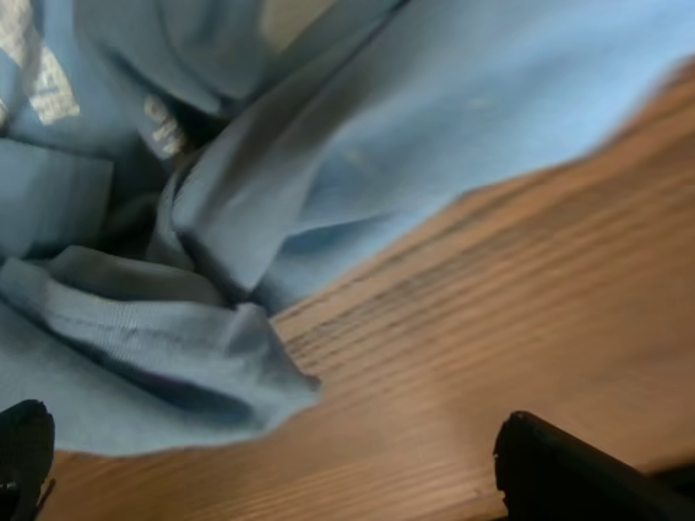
The side offset from the fingertips to the fabric at pixel x=104, y=178 works out to 0.05 metres to the left.
The up/down offset of the fabric at pixel x=104, y=178 from the tool axis, in the tool frame, is 0.03 metres up.
The along-axis distance from the fingertips to the fabric at pixel x=104, y=178 works out to 0.06 metres.
